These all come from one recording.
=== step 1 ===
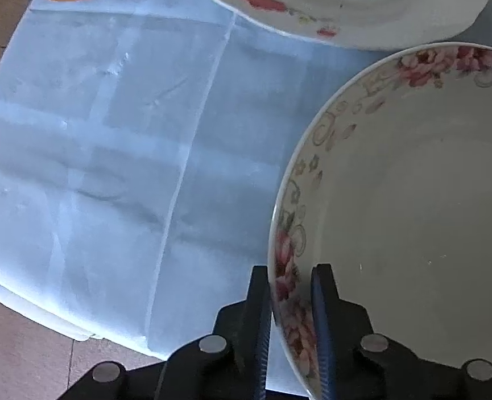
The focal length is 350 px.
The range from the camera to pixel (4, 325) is 96 cm.
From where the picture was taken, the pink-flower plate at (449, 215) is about 13 cm away.
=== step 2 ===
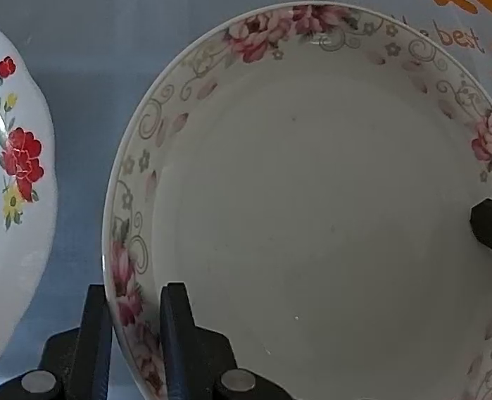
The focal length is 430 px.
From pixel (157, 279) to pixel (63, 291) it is 5 cm.
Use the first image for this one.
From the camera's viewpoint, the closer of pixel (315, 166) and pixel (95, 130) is pixel (315, 166).
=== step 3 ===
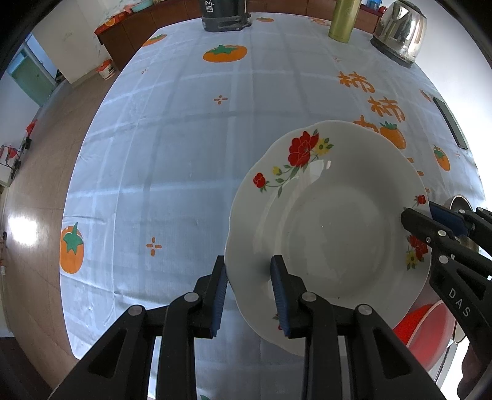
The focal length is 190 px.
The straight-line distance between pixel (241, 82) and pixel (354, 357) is 33 cm.
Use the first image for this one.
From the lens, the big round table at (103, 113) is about 17 cm away.
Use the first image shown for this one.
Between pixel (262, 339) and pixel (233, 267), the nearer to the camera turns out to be pixel (262, 339).
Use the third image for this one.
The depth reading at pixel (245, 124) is 22 cm.
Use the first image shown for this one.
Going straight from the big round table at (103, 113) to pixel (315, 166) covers 11 cm.
